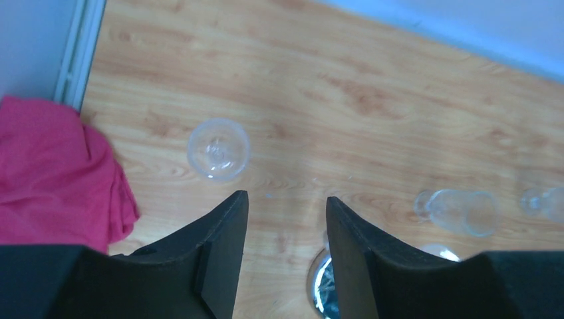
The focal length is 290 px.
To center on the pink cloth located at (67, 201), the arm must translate left.
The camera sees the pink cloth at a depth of 0.343 m.
